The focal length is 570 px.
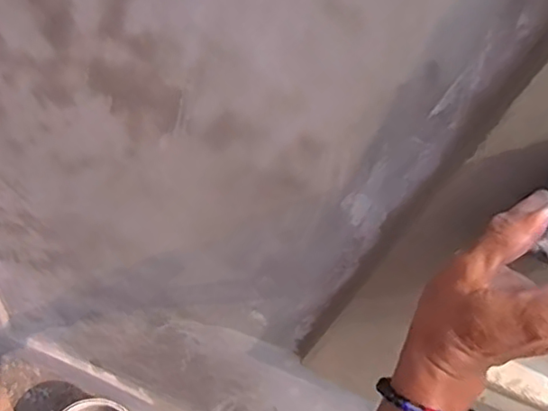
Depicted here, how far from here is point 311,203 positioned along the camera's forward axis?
1.538 feet

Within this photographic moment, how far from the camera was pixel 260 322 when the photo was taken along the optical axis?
0.66m

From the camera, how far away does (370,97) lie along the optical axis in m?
0.37

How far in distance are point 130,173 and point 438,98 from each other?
0.27 m

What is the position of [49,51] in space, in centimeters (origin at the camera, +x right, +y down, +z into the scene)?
(-17.3, -11.9, 42.0)

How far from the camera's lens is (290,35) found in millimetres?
350

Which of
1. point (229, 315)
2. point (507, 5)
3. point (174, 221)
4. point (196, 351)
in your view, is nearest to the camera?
point (507, 5)

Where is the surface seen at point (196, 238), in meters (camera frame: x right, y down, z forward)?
(-0.079, 0.033, 0.568)

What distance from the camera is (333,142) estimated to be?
0.41 metres

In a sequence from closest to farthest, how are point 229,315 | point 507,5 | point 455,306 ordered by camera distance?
point 507,5 → point 455,306 → point 229,315

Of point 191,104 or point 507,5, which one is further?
point 191,104

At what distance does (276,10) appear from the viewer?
0.34m

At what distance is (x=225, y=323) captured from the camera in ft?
2.30

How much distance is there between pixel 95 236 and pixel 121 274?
3.00 inches

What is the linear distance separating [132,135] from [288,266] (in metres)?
0.20

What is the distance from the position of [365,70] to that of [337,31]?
0.03 metres

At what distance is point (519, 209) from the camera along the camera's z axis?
35.2cm

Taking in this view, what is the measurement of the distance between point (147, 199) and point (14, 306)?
1.792ft

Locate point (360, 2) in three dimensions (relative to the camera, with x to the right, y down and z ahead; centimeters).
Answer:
(4.3, -10.8, 32.4)

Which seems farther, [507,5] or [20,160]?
[20,160]

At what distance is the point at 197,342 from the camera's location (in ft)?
2.55

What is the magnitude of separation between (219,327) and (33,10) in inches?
17.90
